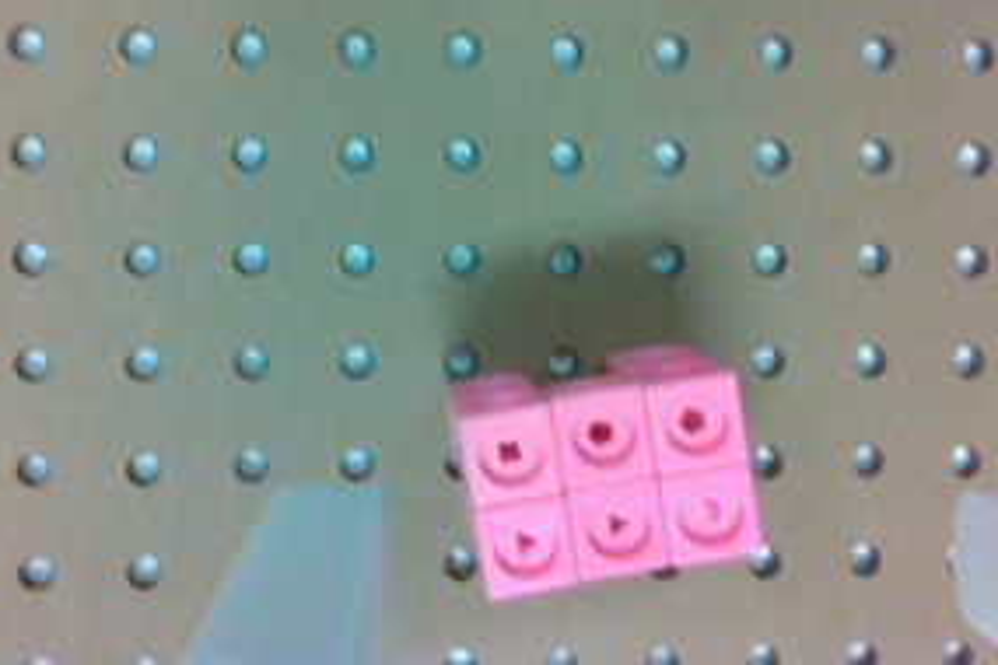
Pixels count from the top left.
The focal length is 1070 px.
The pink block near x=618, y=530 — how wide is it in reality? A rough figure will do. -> Probably around 2 centimeters.
